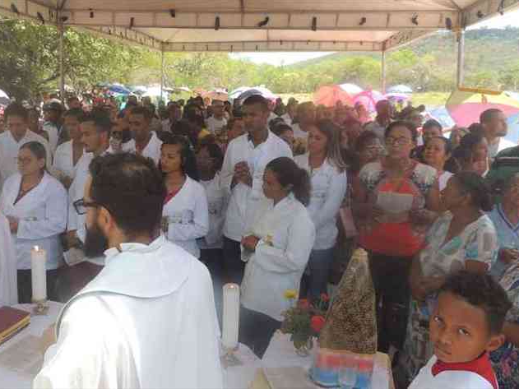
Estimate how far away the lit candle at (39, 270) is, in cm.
252.3
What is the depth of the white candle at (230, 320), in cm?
211.9
